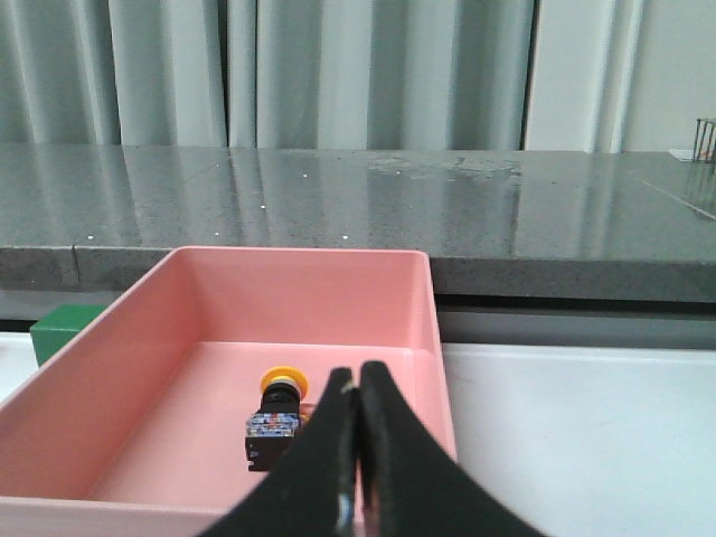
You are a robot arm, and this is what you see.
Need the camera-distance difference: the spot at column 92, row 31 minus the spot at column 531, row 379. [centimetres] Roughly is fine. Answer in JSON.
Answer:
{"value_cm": 56}
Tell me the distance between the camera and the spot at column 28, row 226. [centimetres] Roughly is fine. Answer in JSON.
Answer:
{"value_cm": 59}
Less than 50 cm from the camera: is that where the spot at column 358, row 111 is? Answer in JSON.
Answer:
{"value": false}
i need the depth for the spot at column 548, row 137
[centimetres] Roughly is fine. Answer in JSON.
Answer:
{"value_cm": 108}
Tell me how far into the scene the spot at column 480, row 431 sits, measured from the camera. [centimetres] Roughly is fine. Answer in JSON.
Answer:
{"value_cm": 43}
